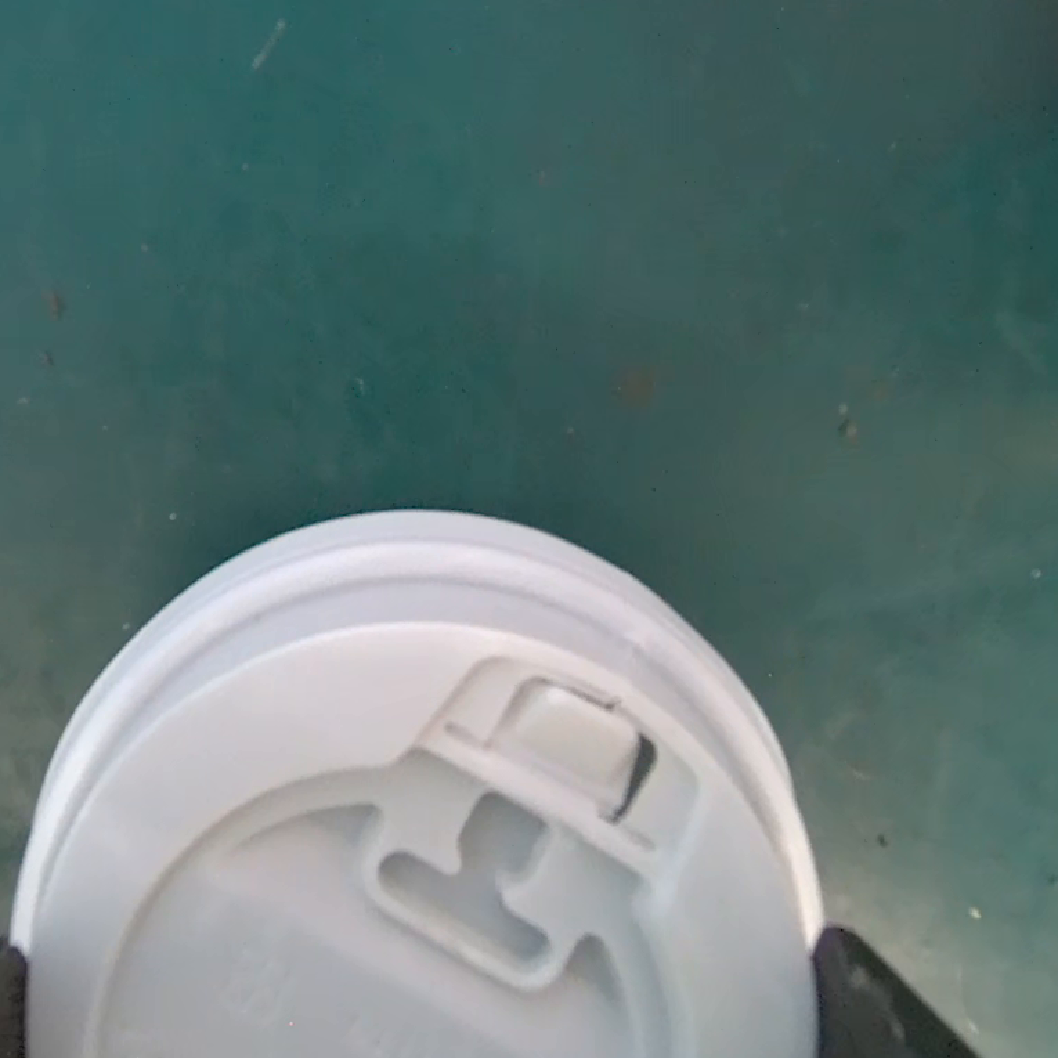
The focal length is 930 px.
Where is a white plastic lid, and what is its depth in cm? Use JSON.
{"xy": [423, 916], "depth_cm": 9.1}
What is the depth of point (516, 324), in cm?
10.9
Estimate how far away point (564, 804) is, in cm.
8.9
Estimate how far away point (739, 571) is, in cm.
10.8
